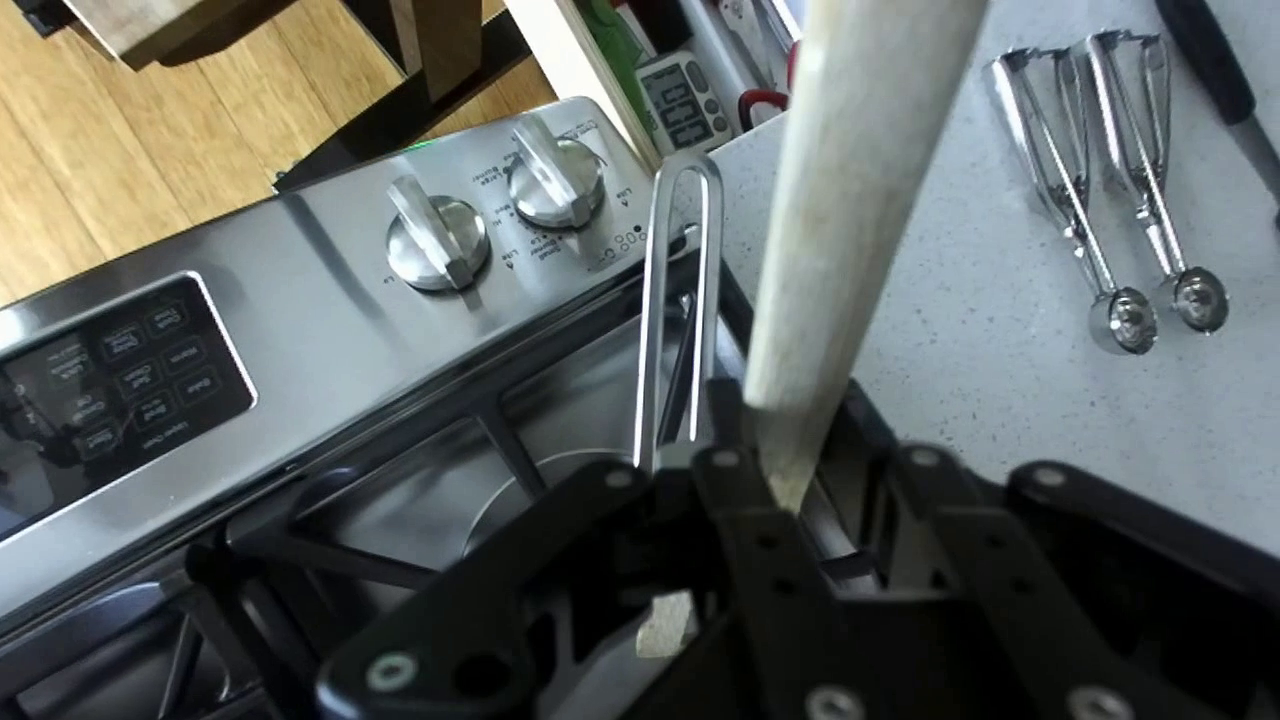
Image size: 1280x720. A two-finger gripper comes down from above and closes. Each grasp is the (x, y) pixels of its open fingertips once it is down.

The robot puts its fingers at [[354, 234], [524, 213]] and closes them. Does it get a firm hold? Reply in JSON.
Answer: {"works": true}

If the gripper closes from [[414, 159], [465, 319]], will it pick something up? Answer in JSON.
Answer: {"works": true}

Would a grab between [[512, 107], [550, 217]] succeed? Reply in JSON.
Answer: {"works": false, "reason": "slips"}

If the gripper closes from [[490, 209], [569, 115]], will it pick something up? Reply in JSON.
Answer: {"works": true}

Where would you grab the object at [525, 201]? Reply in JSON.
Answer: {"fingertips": [[537, 255], [571, 110]]}

